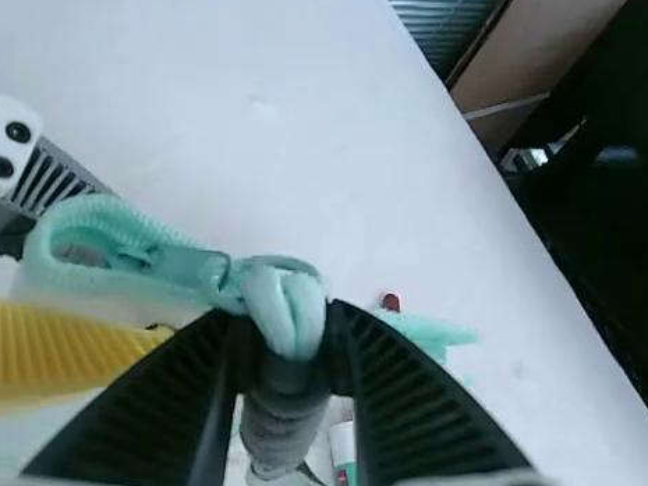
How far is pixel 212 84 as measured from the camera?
1.548 ft

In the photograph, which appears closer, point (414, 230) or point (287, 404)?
point (287, 404)

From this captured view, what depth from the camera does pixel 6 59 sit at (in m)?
0.399

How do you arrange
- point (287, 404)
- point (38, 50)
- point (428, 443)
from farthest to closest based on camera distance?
point (38, 50), point (287, 404), point (428, 443)

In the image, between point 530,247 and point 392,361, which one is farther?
point 530,247

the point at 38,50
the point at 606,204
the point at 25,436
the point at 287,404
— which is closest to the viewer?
the point at 287,404

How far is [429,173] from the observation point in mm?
531

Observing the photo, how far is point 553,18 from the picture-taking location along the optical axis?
4.760 feet

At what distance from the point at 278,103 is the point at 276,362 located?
1.293 feet

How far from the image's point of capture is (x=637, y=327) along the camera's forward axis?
67.2 centimetres

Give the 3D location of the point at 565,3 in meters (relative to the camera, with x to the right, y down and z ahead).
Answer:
(0.550, -0.547, 1.415)

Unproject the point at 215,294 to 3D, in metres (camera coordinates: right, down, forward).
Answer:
(-0.023, 0.011, 0.133)

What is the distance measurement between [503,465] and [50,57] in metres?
0.417

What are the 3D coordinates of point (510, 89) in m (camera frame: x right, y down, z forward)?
(0.499, -0.410, 1.665)

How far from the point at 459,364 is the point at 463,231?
0.118 m

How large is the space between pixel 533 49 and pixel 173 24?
49.61 inches

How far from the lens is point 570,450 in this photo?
0.452 meters

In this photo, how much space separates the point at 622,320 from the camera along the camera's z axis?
0.681 meters

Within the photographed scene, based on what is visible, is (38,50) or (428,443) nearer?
(428,443)

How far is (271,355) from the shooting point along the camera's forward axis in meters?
0.124

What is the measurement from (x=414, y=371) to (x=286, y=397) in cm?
2.8

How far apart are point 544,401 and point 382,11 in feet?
1.302

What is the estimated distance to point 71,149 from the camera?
38.8 centimetres
